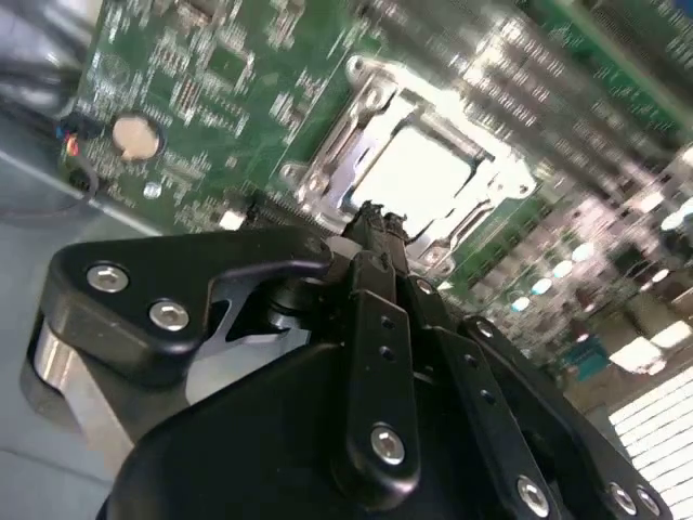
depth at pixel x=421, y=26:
6.4 inches
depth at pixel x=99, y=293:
2.6 inches
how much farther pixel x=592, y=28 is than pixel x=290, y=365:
2.3 inches
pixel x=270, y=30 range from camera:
6.6 inches
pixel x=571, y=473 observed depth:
3.3 inches
